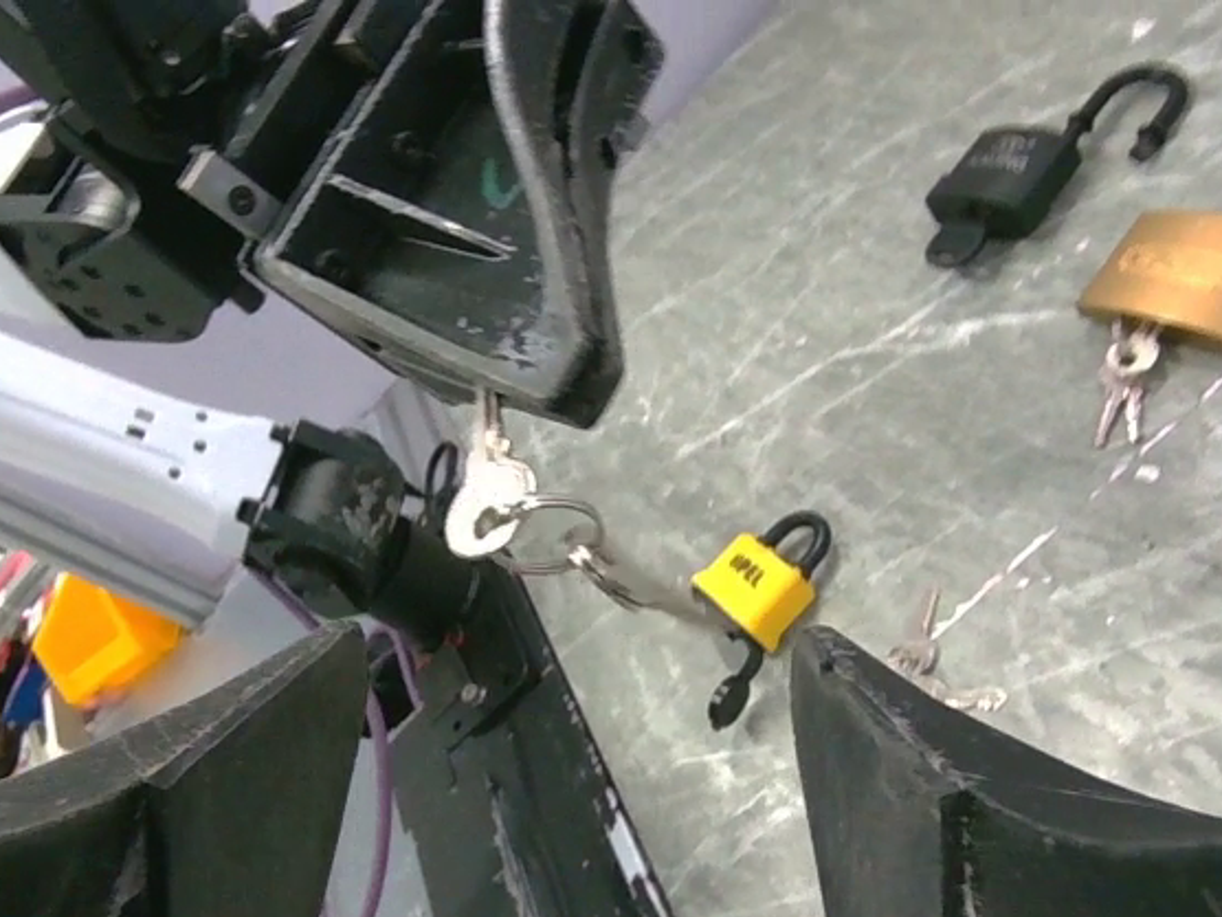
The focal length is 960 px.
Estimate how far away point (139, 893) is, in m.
0.08
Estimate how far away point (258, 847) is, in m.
0.10
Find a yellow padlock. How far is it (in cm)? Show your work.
Position in the image: (759, 583)
Endpoints: (695, 574), (785, 633)
Size in pixels = sqrt((785 - 695)^2 + (633 - 574)^2) = 108 px
Actual size: about 4.9 cm
Depth = focal length * actual size / size in pixels = 960 * 4.9 / 108 = 43.6 cm
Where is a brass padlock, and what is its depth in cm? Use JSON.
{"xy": [1198, 269], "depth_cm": 36.4}
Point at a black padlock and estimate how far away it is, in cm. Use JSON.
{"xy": [992, 199], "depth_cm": 43.8}
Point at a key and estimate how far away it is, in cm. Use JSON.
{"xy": [500, 478], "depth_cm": 16.2}
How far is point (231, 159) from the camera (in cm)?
19.6
